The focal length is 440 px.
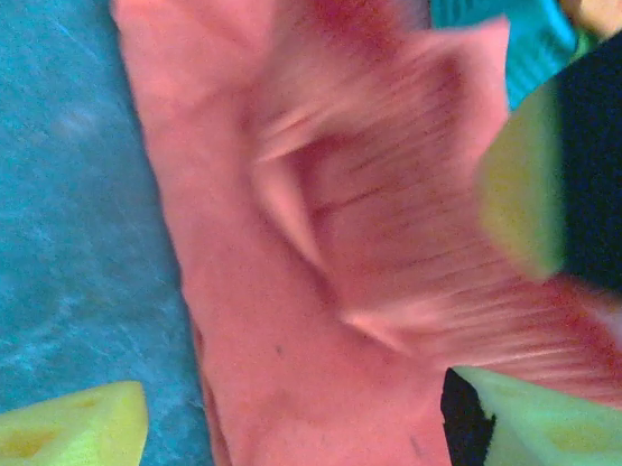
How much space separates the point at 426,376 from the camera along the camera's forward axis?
26.9cm

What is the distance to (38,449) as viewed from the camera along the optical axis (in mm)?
64

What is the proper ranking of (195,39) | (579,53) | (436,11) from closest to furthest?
1. (195,39)
2. (579,53)
3. (436,11)

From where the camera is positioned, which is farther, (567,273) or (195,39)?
(195,39)

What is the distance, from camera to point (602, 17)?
12.63 inches

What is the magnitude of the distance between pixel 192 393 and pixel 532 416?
15.1cm

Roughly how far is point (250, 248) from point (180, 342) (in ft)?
0.19

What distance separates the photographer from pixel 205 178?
210mm

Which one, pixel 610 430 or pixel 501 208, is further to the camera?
pixel 501 208

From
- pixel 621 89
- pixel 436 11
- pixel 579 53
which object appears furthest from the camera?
pixel 436 11

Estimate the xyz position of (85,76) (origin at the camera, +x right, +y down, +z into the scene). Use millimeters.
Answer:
(-95, -66, 179)

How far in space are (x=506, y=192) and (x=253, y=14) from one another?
19.8cm

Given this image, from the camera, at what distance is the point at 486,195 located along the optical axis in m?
0.10

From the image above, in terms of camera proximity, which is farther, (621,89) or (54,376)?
(54,376)

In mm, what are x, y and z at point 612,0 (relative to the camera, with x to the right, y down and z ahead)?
(217, -168, 327)

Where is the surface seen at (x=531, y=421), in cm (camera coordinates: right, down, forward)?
(3.4, 2.9, 7.0)

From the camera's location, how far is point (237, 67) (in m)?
0.23

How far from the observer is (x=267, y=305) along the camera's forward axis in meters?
0.22

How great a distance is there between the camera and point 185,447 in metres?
0.18

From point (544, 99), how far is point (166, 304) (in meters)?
0.16

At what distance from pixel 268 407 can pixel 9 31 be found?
0.640ft

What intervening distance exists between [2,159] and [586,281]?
0.18 m

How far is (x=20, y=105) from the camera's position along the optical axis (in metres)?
0.16
